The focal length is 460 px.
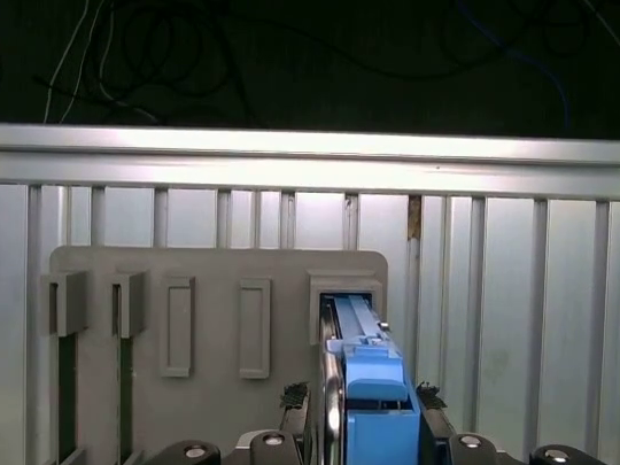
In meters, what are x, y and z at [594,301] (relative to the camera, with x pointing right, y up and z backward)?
(0.181, -0.044, -0.283)

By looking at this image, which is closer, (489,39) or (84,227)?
(84,227)

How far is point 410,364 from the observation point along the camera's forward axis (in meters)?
0.287

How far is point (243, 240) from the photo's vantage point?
284 millimetres

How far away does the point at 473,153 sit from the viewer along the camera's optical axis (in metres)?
0.280

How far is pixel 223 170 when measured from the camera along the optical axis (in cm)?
28.4

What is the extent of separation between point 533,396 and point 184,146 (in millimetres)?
271

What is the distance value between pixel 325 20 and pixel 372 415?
110.6 cm

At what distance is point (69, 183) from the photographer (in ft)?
0.938

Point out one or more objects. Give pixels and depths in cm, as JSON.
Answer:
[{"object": "disk", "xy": [377, 433], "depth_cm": 12.3}, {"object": "grey holder", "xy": [216, 272], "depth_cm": 27.7}]

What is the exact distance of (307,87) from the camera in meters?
1.089

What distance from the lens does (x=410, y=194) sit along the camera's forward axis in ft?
0.930

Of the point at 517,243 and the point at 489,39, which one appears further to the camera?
the point at 489,39

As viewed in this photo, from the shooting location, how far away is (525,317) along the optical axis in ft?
0.932

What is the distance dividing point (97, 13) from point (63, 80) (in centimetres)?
18.6

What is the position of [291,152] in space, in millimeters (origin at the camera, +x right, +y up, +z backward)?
(-12, 50, -282)

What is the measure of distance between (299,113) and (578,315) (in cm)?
90.0

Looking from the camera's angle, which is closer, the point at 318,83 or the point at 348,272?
the point at 348,272
